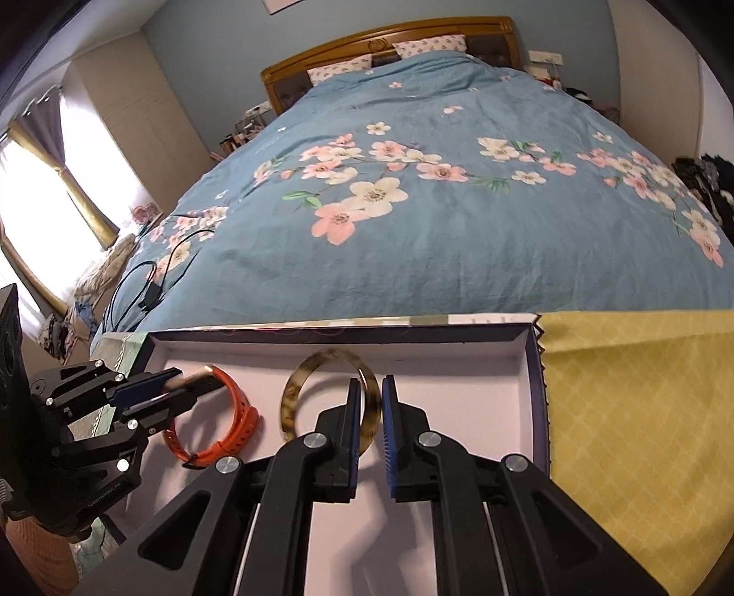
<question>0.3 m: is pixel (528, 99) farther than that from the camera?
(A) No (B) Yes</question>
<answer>(B)</answer>
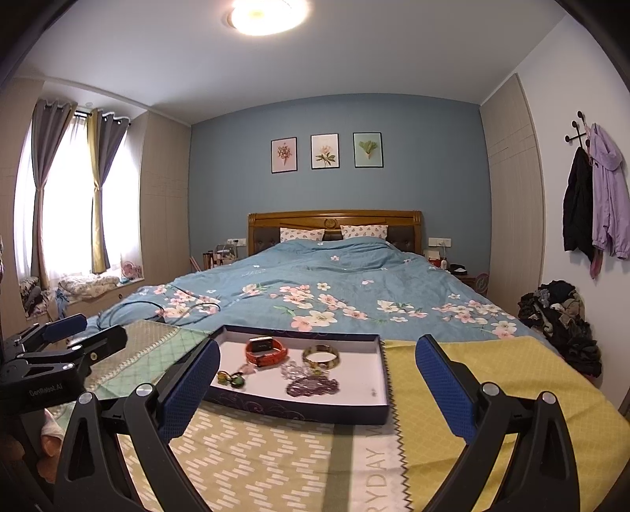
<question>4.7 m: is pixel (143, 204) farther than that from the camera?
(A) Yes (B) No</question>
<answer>(B)</answer>
